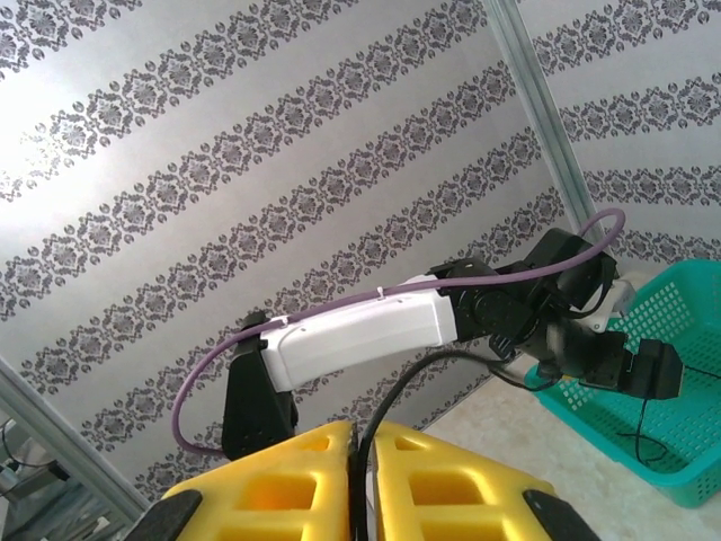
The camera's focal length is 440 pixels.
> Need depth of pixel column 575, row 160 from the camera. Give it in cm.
87.3 cm
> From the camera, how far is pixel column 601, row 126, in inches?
30.4 in
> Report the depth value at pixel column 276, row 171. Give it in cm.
73.7 cm
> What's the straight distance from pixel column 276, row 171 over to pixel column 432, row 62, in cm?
33.8 cm
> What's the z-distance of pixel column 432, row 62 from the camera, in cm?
77.9 cm
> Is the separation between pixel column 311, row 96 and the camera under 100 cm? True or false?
True
